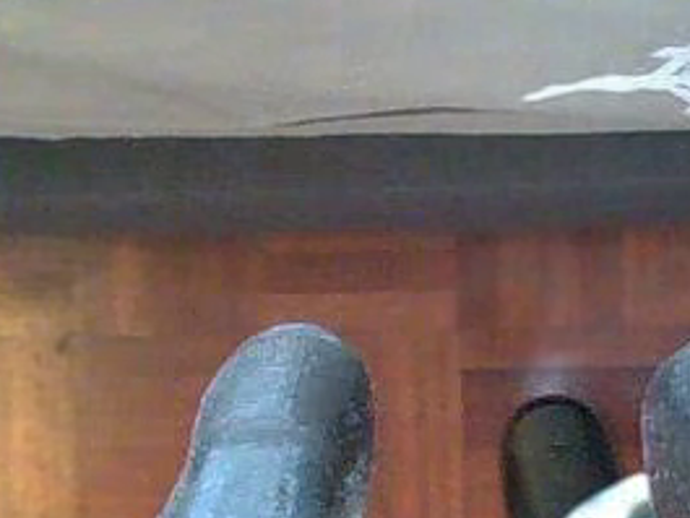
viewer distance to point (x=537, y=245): 25.5in
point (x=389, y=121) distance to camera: 13.8in
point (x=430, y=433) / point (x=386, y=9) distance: 17.0in
